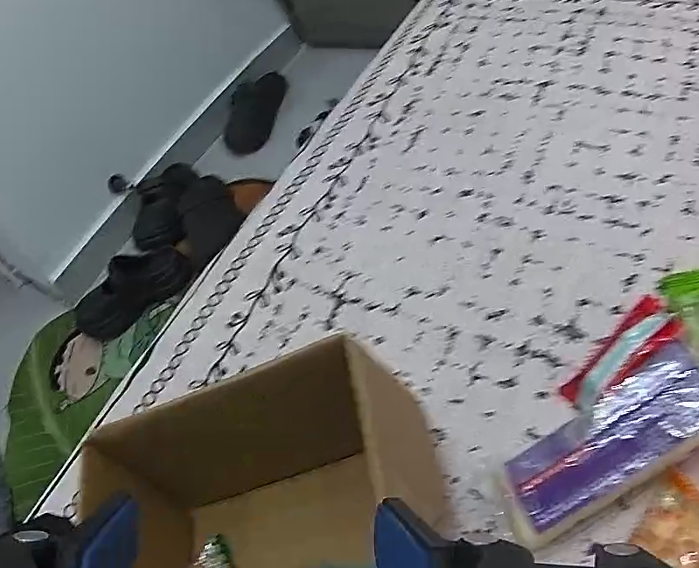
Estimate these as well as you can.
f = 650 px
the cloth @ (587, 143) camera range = 16.5 inches.
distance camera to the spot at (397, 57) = 22.2 inches.
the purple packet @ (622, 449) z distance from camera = 10.4 inches.
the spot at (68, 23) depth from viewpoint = 48.0 inches.
